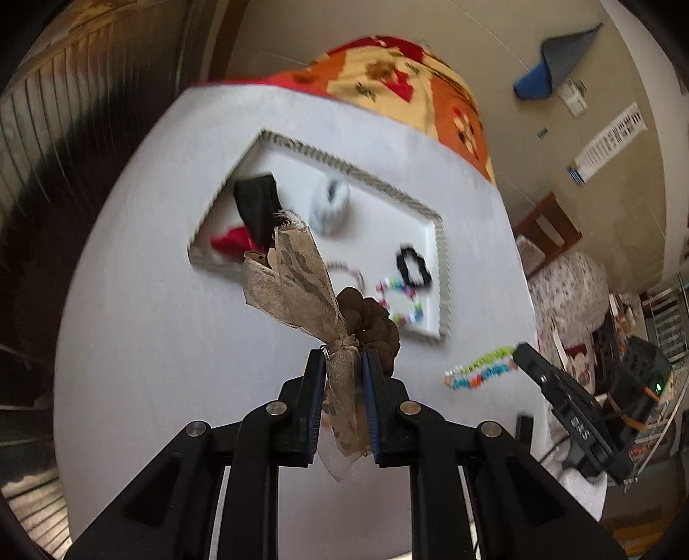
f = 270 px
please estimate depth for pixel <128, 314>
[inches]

7.9

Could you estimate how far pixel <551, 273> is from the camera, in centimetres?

118.2

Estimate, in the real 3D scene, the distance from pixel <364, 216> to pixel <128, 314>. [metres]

0.340

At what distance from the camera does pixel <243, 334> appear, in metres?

0.253

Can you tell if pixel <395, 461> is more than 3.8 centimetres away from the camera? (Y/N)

Y

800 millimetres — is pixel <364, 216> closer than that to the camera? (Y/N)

Y

